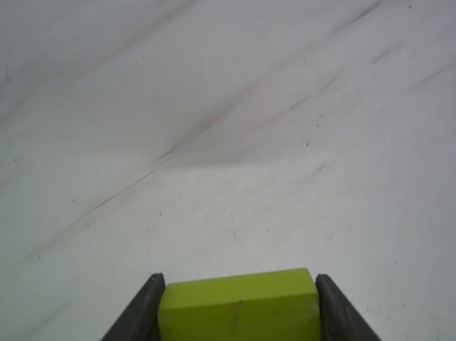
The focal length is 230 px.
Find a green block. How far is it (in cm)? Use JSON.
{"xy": [247, 317], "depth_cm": 8.1}
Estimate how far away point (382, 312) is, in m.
0.182
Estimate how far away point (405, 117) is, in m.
0.181
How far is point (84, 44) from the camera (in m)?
0.189
